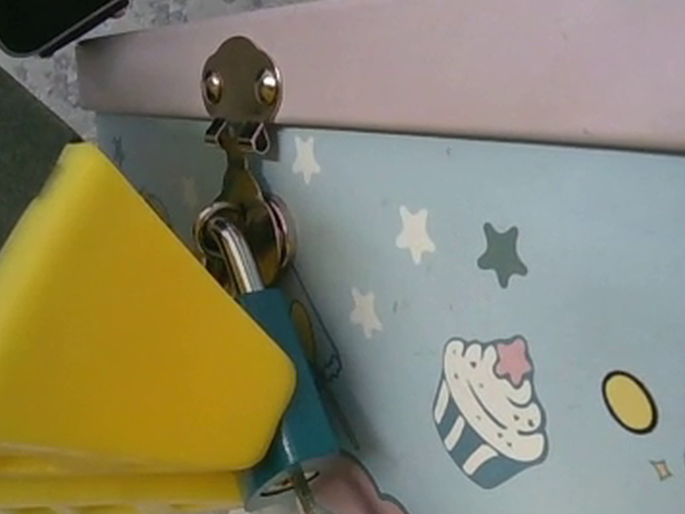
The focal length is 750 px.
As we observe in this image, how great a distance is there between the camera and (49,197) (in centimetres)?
7.9

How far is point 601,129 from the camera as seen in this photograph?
0.064 metres

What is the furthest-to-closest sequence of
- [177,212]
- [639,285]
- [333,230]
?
1. [177,212]
2. [333,230]
3. [639,285]

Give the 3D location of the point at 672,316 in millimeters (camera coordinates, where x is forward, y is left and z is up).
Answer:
(65, -29, -5)

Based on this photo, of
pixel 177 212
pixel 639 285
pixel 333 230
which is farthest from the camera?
pixel 177 212

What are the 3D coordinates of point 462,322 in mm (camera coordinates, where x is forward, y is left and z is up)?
(82, -13, -7)

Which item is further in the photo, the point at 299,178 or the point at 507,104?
the point at 299,178

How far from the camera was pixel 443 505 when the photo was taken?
9.1cm

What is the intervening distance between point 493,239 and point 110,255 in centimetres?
4.0

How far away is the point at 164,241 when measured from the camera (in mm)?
84

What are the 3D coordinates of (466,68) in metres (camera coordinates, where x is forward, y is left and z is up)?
(0.074, -0.012, 0.018)

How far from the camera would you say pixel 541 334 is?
7.4 cm

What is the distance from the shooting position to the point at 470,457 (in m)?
0.085

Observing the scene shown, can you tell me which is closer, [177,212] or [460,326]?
[460,326]

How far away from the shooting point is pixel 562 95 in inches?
2.58

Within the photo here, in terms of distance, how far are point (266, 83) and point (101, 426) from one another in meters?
0.050

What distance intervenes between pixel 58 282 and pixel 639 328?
56 mm

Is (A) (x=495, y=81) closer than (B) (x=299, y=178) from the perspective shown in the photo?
Yes

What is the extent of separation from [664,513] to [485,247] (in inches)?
1.21

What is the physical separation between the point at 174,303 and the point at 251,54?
0.127 ft

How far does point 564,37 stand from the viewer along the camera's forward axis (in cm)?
6.4

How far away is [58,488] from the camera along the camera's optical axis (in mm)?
100

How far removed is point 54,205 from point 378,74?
37 mm
